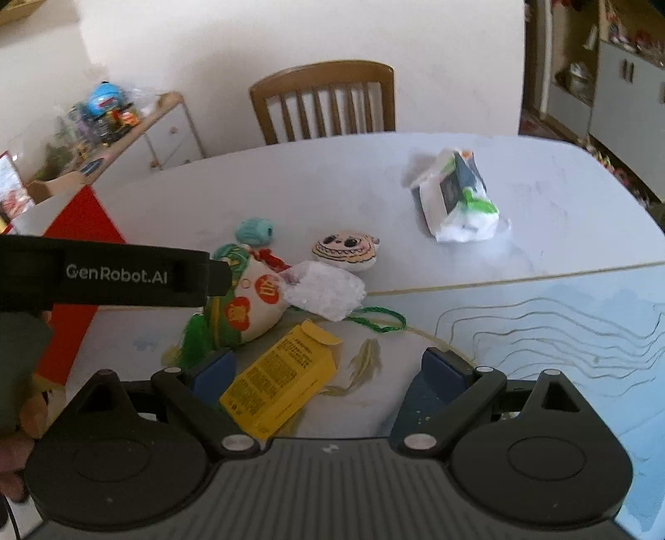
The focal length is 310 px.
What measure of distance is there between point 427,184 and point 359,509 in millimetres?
302

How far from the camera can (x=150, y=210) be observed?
0.402 meters

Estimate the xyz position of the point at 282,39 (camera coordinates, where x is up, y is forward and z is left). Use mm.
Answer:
(775, 797, 153)

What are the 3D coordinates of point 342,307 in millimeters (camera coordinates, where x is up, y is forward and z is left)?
(-21, 213, -9)

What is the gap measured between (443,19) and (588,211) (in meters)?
0.879

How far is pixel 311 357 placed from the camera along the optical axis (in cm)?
17.9

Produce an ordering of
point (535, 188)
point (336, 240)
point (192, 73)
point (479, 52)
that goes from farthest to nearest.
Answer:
point (192, 73)
point (479, 52)
point (535, 188)
point (336, 240)

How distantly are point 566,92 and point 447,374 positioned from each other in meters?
2.872

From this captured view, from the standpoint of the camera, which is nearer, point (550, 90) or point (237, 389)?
point (237, 389)

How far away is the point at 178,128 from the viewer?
0.918 meters

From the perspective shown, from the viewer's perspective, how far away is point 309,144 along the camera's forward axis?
438 mm

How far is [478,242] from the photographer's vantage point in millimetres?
257

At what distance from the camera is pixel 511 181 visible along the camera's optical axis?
1.029ft

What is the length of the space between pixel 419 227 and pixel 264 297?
15.8cm

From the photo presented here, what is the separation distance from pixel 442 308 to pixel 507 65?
1.122m

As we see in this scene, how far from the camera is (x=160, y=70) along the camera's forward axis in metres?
0.837

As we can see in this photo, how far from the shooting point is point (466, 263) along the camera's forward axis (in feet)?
0.799

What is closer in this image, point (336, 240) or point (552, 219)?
point (336, 240)

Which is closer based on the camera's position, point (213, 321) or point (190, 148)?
point (213, 321)

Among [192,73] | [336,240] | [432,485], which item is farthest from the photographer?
[192,73]

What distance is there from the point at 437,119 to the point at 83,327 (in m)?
1.183

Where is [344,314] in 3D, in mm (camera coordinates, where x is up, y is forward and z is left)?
(-26, 215, -11)

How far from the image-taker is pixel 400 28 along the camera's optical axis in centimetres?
74.8
